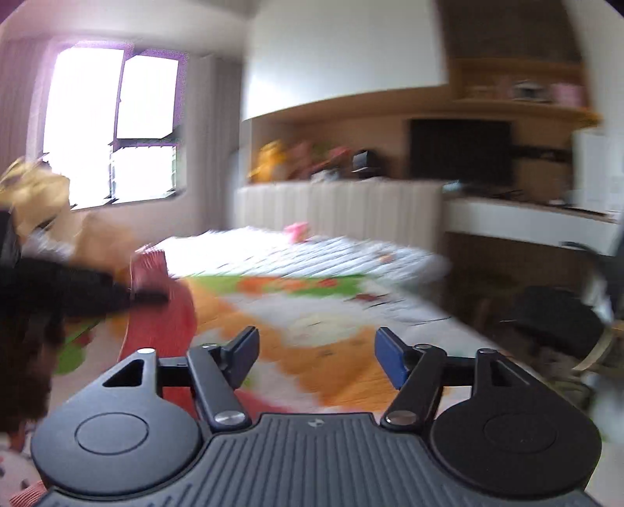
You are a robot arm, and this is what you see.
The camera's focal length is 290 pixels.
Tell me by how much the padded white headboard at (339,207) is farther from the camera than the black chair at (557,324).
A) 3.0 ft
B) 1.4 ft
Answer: A
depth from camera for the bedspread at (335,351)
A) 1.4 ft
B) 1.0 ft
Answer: A
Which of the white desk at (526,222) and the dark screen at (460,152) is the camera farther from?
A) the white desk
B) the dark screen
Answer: B
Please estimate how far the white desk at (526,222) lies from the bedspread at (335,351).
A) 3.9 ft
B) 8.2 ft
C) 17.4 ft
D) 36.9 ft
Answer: A
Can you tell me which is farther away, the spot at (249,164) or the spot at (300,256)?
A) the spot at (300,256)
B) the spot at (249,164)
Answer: B
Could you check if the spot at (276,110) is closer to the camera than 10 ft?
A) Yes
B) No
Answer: A
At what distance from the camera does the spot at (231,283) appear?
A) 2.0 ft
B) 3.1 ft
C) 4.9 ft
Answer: A
